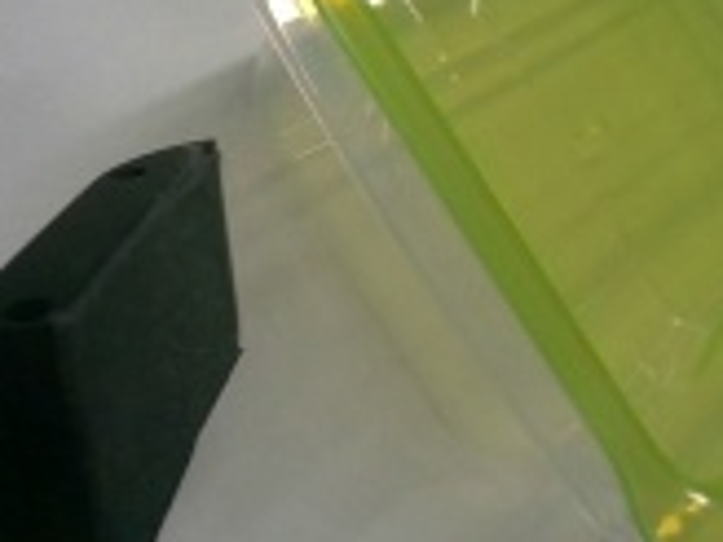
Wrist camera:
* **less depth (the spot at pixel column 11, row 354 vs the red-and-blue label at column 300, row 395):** Red-and-blue label not found.
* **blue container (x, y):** Blue container not found.
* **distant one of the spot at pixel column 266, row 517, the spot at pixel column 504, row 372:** The spot at pixel column 504, row 372.
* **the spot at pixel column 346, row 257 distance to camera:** 16.0 cm.
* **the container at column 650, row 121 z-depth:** 19.8 cm.
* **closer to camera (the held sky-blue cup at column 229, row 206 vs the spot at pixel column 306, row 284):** Not in this picture.
